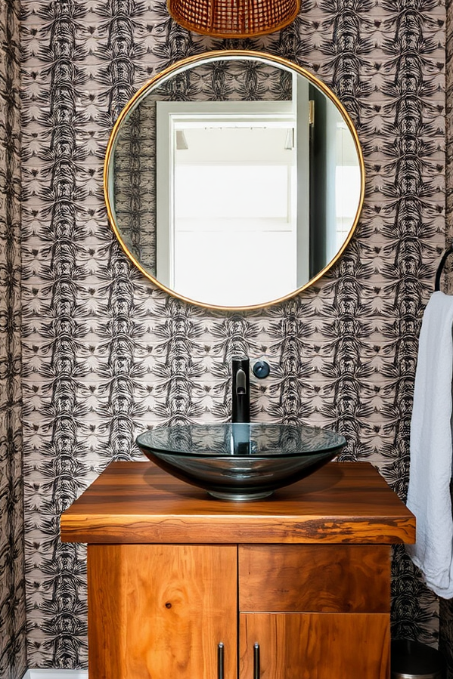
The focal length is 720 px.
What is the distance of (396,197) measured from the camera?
2096mm

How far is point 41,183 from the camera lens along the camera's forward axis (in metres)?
2.14

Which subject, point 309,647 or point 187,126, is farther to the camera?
point 187,126

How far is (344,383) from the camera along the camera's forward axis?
2107mm

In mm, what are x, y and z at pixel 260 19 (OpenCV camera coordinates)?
(92, -866, 1981)

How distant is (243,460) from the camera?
63.3 inches

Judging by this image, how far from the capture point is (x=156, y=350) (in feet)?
6.96

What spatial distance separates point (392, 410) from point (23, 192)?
4.12ft

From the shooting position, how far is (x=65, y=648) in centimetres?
215

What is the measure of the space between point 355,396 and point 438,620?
70 cm

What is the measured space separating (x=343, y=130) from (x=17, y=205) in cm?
96

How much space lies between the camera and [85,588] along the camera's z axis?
7.11 ft

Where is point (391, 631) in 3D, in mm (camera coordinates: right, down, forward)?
(488, 866, 2106)

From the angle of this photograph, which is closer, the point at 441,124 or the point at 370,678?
the point at 370,678

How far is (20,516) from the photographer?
2.10m

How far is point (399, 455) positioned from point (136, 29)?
4.76 ft

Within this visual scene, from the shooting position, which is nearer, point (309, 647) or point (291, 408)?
point (309, 647)

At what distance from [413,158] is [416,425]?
78cm

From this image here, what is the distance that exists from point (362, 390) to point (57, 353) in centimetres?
91

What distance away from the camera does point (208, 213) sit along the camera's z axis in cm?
207

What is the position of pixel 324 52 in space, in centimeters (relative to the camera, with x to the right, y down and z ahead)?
(28, -82, 209)
